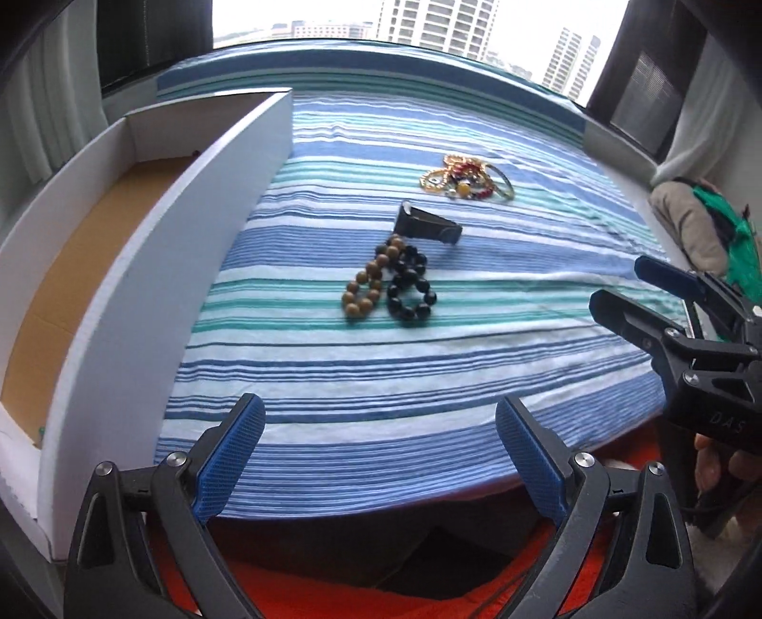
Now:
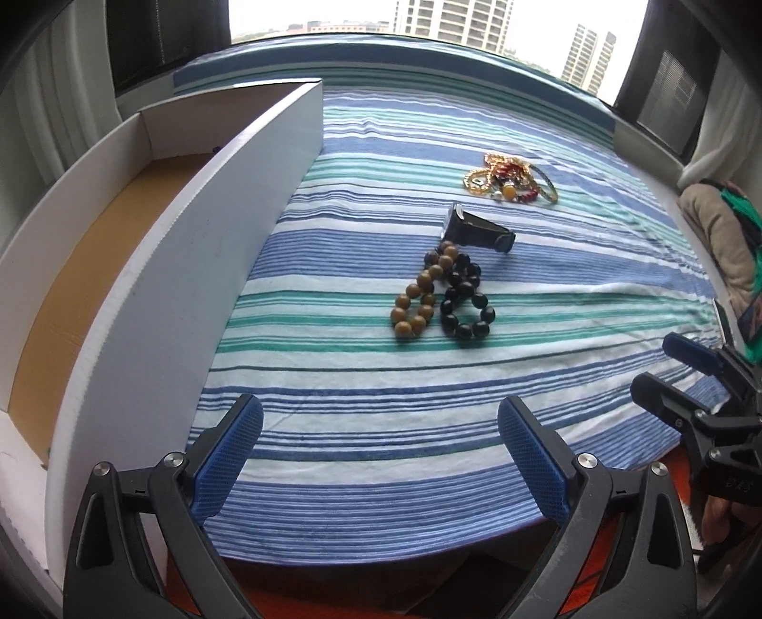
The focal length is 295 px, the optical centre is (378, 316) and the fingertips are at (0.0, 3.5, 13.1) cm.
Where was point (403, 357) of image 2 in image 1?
[351, 334]
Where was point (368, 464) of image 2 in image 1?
[319, 425]
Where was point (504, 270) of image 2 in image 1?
[450, 259]
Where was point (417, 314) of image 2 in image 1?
[365, 297]
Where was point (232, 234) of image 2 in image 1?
[206, 231]
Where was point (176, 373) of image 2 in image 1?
[158, 351]
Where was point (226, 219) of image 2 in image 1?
[201, 218]
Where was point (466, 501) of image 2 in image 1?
[409, 463]
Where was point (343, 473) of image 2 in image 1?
[297, 434]
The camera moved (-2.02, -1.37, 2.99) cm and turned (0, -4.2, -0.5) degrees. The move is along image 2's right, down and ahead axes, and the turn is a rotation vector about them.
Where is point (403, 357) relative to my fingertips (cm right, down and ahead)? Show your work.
Same point in image 1: (351, 334)
Lens distortion: small
Corrected for the turn = (351, 334) rotated by (0, 4.2, 0.5) degrees = (373, 334)
Parallax in x = 373 − 403 = -30 px
Pixels from centre = 373 − 378 = -5 px
Depth = (focal length × move right − pixels from centre × move ahead) ÷ parallax = (295 × (-2.02) − (-5) × 2.99) ÷ (-30) = (-595.9 − (-14.95)) ÷ (-30) = -580.95 ÷ (-30) = 19.4 cm
Right of the camera = (x − centre x) × depth ÷ focal length = (403 − 378) × 19.4 ÷ 295 = 1.6 cm
Down from the camera = (y − centre y) × depth ÷ focal length = (357 − 316) × 19.4 ÷ 295 = 2.7 cm
Offset = (right, down, depth) − fingertips = (1.6, 2.7, 19.4) − (0.0, 3.5, 13.1) = (1.6, -0.8, 6.3) cm
Would closing now pinch that exact spot? no
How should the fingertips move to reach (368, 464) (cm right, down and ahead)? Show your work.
Same point in image 1: (319, 425)
Lens distortion: too large to triangulate
Depth by eye ≈ 15.7 cm
Right of the camera ≈ -0.6 cm
Down from the camera ≈ 8.7 cm
Offset = (right, down, depth) − fingertips = (-0.6, 8.7, 15.7) − (0.0, 3.5, 13.1) = (-0.6, 5.2, 2.6) cm
Would closing now pinch that exact spot? no
